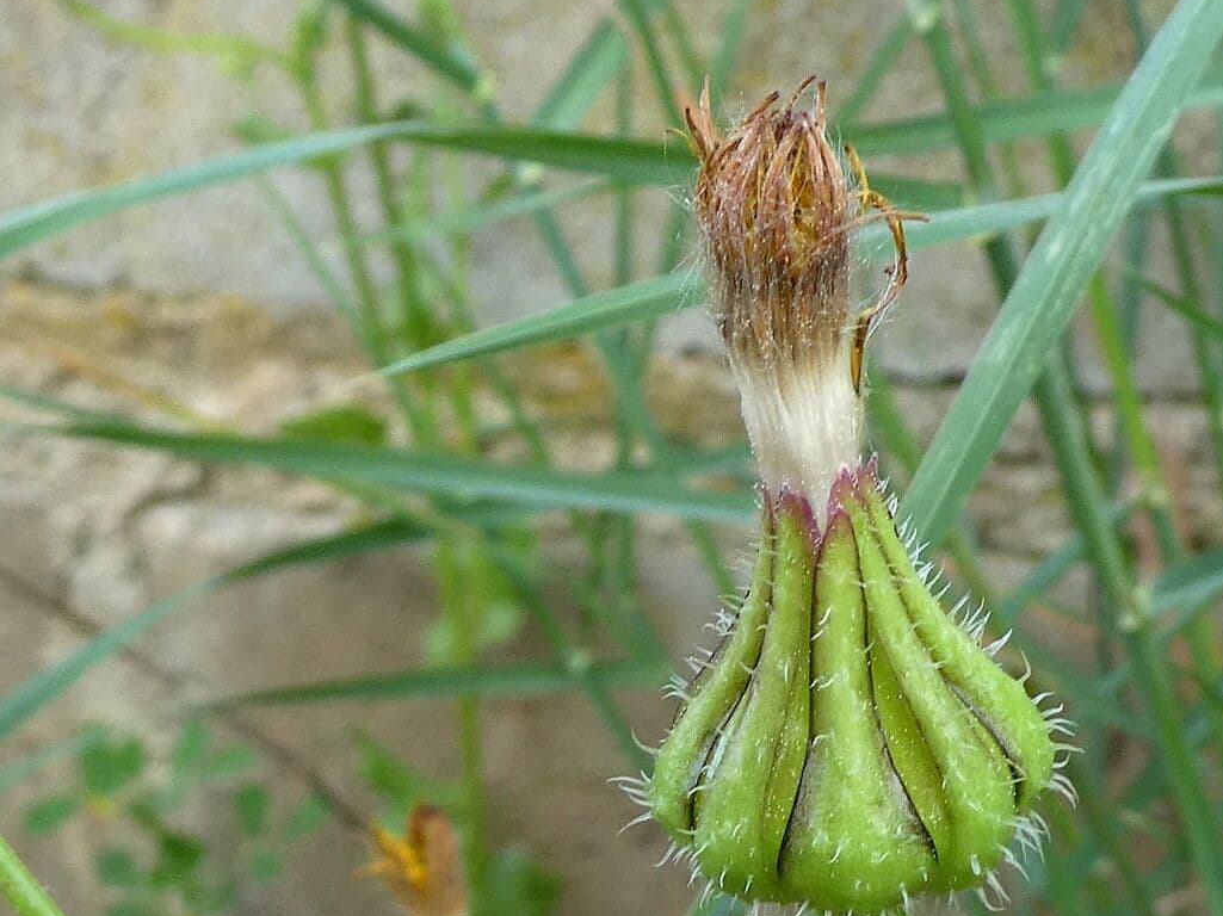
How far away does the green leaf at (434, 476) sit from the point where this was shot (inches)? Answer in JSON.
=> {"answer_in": 3.9}
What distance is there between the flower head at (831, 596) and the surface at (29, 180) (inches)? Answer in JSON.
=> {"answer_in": 4.0}
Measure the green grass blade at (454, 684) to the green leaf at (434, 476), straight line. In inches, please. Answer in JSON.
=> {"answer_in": 0.9}
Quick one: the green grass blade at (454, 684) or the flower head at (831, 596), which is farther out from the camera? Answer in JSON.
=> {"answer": "green grass blade"}
